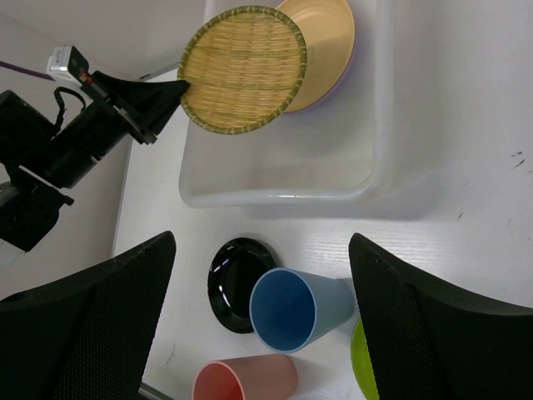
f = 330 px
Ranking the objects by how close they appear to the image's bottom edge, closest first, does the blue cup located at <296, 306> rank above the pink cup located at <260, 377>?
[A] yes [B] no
B

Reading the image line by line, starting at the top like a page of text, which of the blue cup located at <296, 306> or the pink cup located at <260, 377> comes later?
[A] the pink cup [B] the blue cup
A

